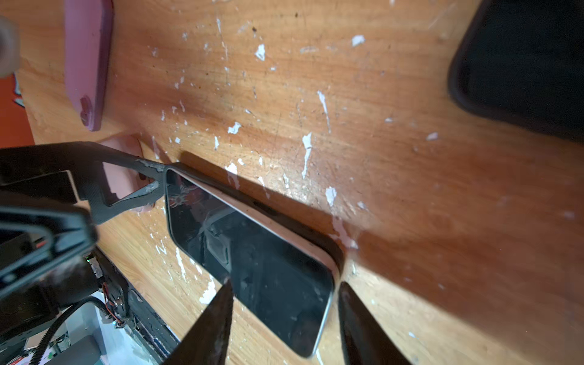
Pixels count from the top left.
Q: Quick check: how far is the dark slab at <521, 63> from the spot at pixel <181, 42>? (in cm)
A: 16.9 cm
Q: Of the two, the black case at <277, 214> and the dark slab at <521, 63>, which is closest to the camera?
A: the dark slab
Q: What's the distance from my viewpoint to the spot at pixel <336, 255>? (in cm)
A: 10.8 cm
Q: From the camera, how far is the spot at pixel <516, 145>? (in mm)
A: 68 mm
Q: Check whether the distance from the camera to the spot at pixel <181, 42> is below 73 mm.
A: no
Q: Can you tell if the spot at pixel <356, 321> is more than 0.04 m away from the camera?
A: yes
